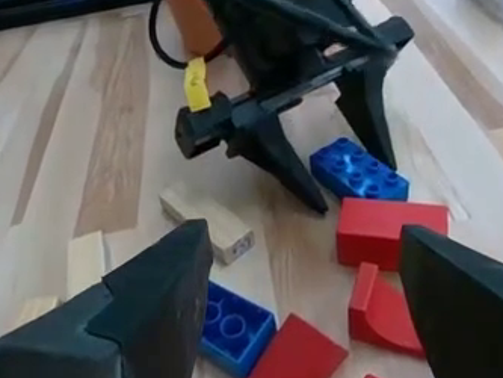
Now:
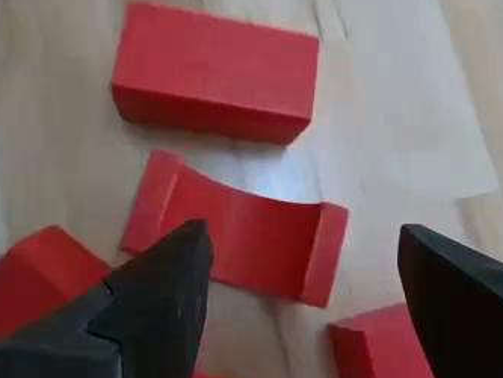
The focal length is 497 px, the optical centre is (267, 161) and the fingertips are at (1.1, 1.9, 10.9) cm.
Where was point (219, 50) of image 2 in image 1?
[390, 214]
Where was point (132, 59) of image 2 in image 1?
[346, 221]
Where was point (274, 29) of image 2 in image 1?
[418, 204]
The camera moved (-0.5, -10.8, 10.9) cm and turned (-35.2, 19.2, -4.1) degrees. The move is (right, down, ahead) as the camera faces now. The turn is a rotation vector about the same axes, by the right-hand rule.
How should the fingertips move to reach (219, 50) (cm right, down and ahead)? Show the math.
Same point in image 1: (390, 214)
Lens distortion: small
Without the rotation = (390, 214) rotated by (35.2, -19.2, 4.1) degrees = (228, -112)
Disparity in y = -112 - 50 = -162 px
Pixels from centre = -112 - 161 = -273 px
Depth = (focal length * move down - pixels from centre * move ahead) / disparity = (497 * (-10.8) - (-273) * 10.9) / (-162) = (-5367.6 - (-2975.7)) / (-162) = -2391.9 / (-162) = 14.8 cm
Right of the camera = (x - centre x) * depth / focal length = (219 - 267) * 14.8 / 497 = -1.4 cm
Down from the camera = (y - centre y) * depth / focal length = (50 - 161) * 14.8 / 497 = -3.3 cm
Offset = (right, down, depth) - fingertips = (-1.4, -3.3, 14.8) - (1.1, 1.9, 10.9) = (-2.5, -5.2, 3.9) cm
If I closed now, would that point be between the fingertips? no
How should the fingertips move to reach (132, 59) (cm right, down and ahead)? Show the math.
Same point in image 1: (346, 221)
Lens distortion: small
Without the rotation = (346, 221) rotated by (35.2, -19.2, 4.1) degrees = (179, -111)
Disparity in y = -111 - 59 = -170 px
Pixels from centre = -111 - 161 = -272 px
Depth = (focal length * move down - pixels from centre * move ahead) / disparity = (497 * (-10.8) - (-272) * 10.9) / (-170) = (-5367.6 - (-2964.8)) / (-170) = -2402.8 / (-170) = 14.1 cm
Right of the camera = (x - centre x) * depth / focal length = (132 - 267) * 14.1 / 497 = -3.8 cm
Down from the camera = (y - centre y) * depth / focal length = (59 - 161) * 14.1 / 497 = -2.9 cm
Offset = (right, down, depth) - fingertips = (-3.8, -2.9, 14.1) - (1.1, 1.9, 10.9) = (-4.9, -4.8, 3.2) cm
If I closed now, would that point be between the fingertips? no
